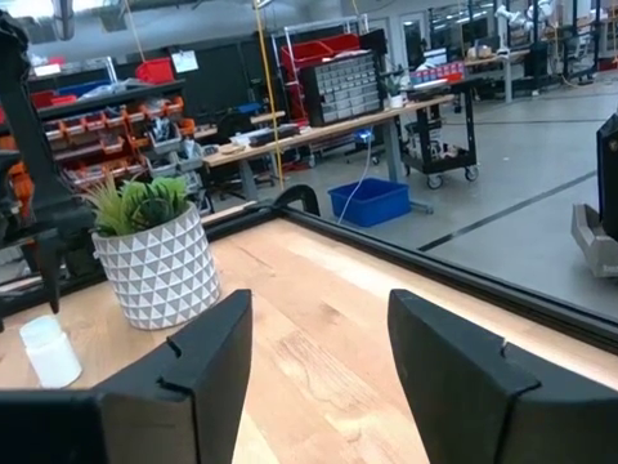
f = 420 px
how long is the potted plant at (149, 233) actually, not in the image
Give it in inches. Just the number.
7.0
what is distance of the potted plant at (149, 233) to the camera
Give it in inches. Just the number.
18.1
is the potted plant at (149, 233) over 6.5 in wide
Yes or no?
no
